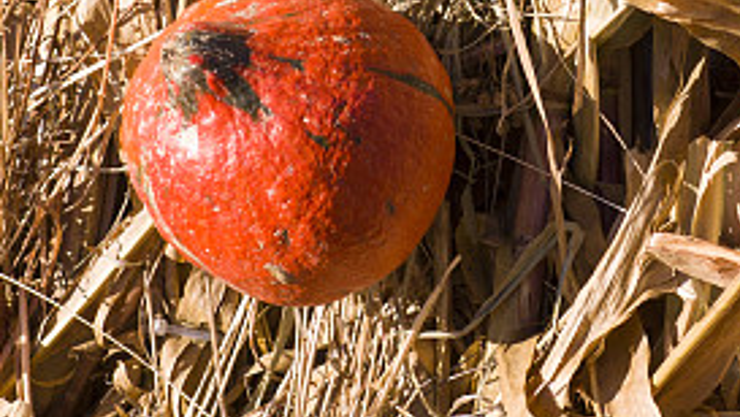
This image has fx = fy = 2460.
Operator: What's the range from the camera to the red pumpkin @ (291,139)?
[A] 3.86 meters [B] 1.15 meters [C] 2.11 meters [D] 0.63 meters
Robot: [B] 1.15 meters
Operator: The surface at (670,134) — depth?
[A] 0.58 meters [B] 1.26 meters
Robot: [B] 1.26 meters
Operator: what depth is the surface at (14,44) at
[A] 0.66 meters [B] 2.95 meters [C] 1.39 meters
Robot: [C] 1.39 meters
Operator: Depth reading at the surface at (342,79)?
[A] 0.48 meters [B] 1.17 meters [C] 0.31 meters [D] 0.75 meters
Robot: [B] 1.17 meters
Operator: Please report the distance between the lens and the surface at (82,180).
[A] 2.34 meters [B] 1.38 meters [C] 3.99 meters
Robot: [B] 1.38 meters
